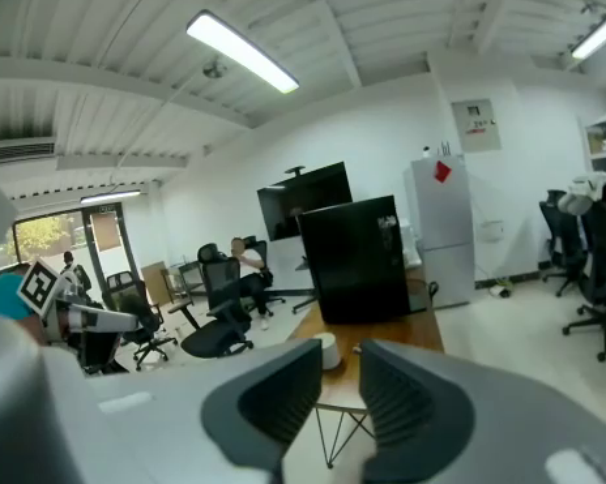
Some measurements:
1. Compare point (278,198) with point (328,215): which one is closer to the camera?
Point (328,215).
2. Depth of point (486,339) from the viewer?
3 feet.
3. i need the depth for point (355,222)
2 feet.
